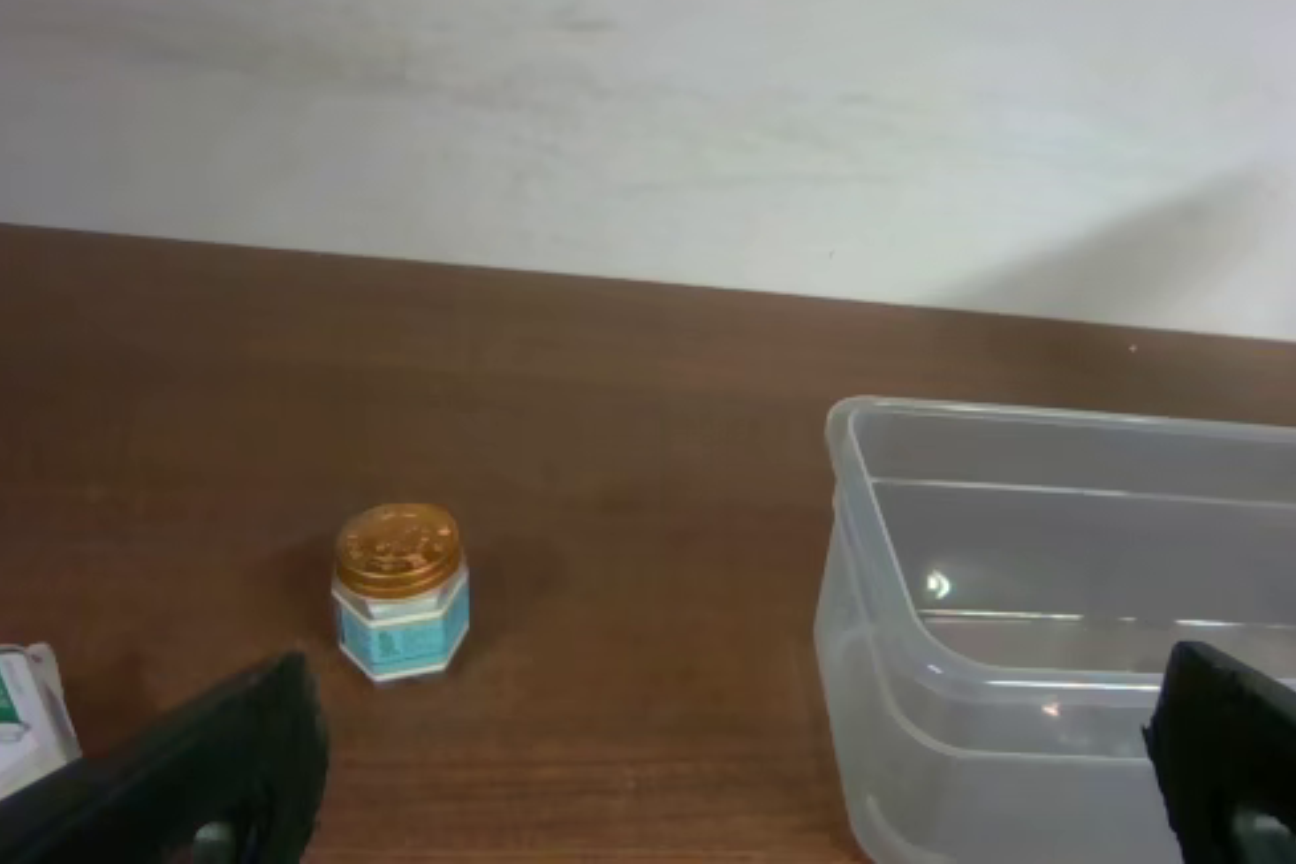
longest extent of the jar at (401, 573) (cm) ... 6
the jar at (401, 573) z distance from camera (cm) ... 28
the container at (1058, 536) z distance from camera (cm) ... 35
the container at (1058, 536) ↔ the jar at (401, 573) distance (cm) ... 25
